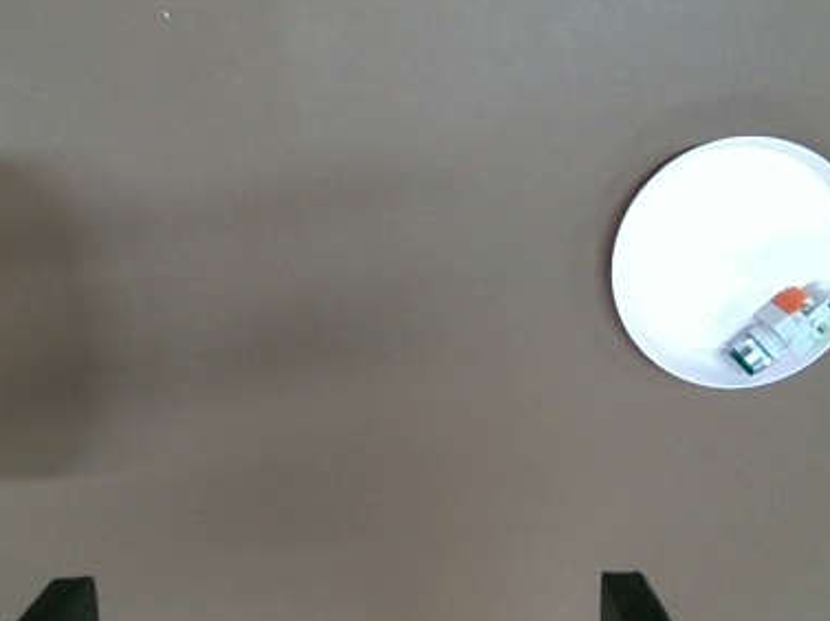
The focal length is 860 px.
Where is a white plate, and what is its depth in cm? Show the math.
Location: (740, 221)
Endpoints: (741, 137), (741, 386)
Apparent span = 386 - 137 = 249 px
True span ~ 18.2 cm
Distance from the camera = focal length * true span / apparent span = 860 * 18.2 / 249 = 62.9 cm
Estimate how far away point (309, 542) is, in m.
0.69
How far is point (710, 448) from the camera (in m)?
0.66
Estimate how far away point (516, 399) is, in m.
0.65
